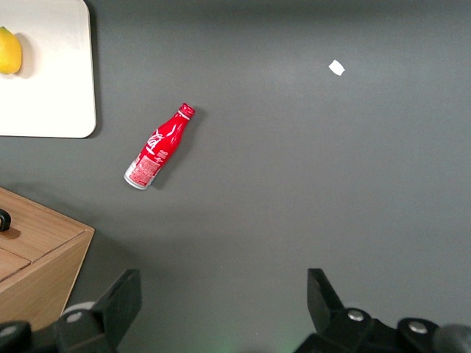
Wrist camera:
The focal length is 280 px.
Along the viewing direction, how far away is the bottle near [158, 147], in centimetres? 52.8cm.
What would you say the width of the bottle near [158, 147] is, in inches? 2.1in.
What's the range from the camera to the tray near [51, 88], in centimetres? 56.0cm.
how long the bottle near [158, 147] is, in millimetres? 188mm.
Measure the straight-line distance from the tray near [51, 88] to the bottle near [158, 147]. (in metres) 0.257m.
